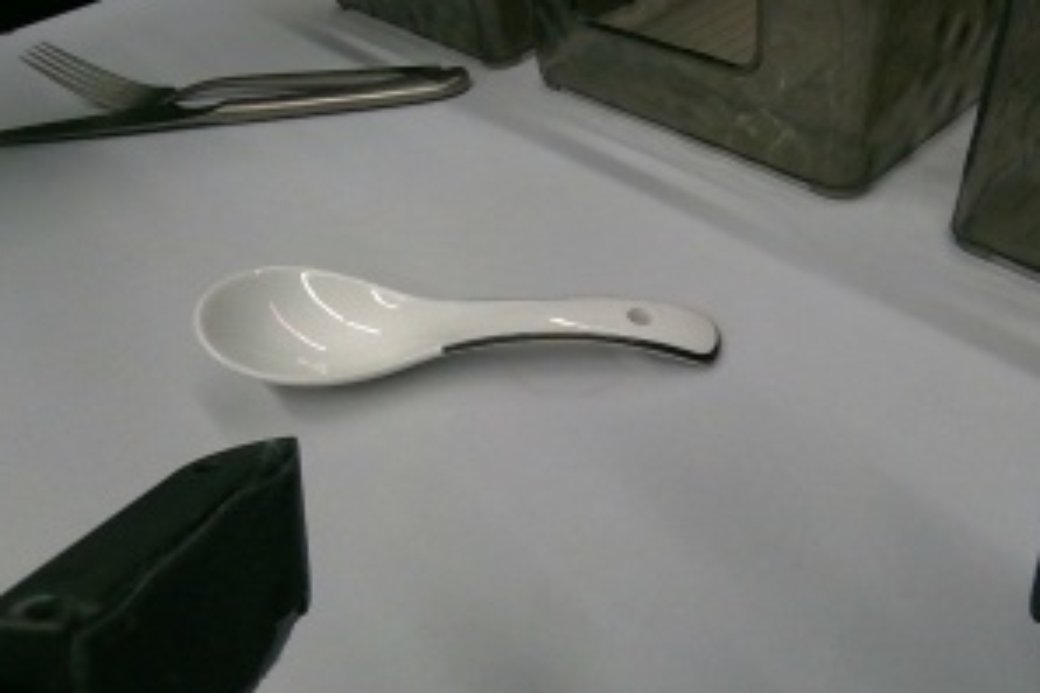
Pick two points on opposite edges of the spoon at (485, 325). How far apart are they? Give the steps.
Physical size ≈ 13.2 cm
Endpoints: (197, 325), (712, 325)
Size in pixels = 712 − 197 = 515 px
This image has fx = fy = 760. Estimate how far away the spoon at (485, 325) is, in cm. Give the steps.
Depth = focal length × physical size ÷ size in pixels = 760 × 13.2 ÷ 515 = 19.5 cm
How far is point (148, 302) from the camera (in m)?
0.246
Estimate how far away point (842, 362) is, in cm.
18.1
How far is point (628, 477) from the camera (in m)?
0.169
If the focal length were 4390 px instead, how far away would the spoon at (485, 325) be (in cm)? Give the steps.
Depth = focal length × physical size ÷ size in pixels = 4390 × 13.2 ÷ 515 = 112.5 cm
